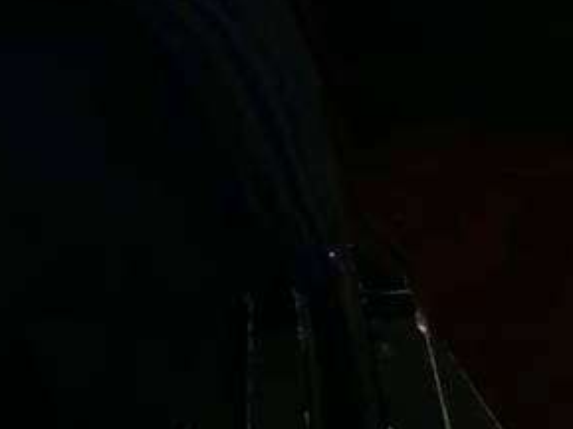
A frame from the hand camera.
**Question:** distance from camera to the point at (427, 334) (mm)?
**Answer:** 86 millimeters

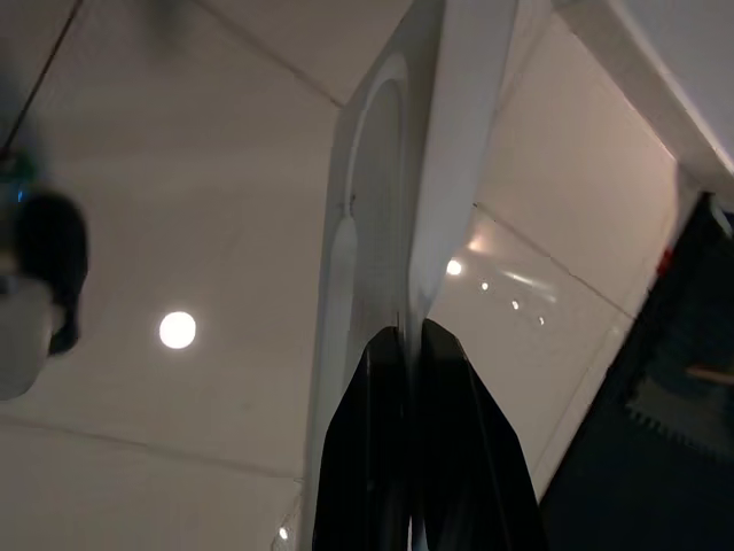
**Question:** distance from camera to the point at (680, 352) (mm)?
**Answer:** 1014 millimeters

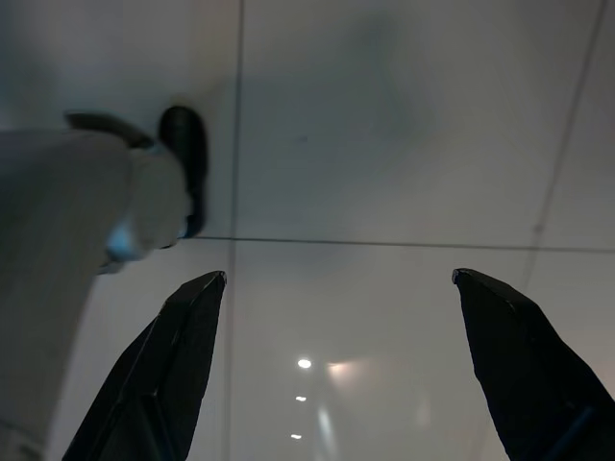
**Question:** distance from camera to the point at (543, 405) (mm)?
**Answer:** 72 millimeters

